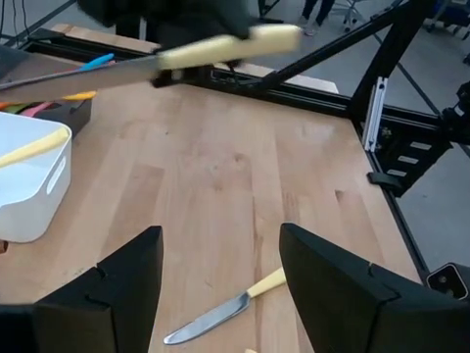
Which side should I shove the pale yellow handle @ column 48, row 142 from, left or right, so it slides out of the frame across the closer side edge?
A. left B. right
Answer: B
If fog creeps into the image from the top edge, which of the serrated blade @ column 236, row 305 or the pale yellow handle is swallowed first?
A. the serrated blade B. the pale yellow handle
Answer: B
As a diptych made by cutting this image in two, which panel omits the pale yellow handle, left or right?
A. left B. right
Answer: B
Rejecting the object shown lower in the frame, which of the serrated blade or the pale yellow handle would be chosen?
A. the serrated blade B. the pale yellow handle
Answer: B
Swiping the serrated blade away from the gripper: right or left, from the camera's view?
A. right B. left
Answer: A
